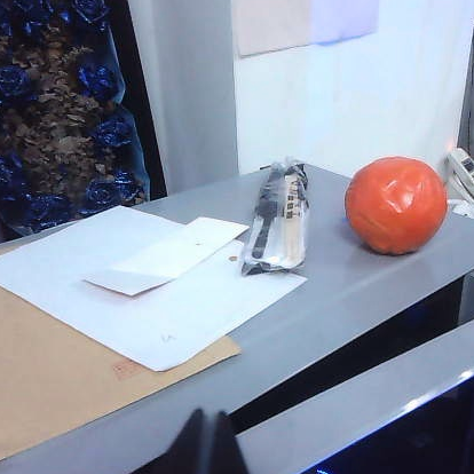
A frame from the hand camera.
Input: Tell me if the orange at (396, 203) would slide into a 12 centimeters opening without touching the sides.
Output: yep
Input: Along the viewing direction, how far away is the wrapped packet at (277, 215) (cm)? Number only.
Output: 45.5
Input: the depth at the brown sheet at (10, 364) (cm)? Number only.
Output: 29.7
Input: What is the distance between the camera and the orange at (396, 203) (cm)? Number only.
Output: 37.2
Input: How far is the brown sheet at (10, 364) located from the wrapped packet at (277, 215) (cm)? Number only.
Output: 23.8
